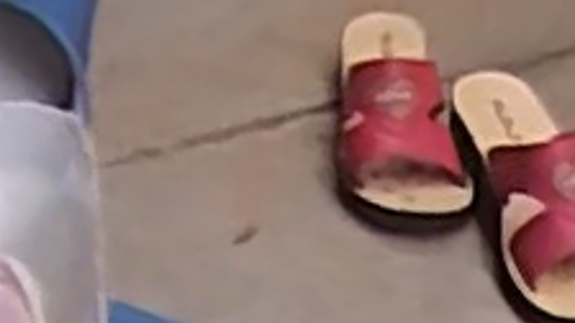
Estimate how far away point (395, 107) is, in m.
1.165
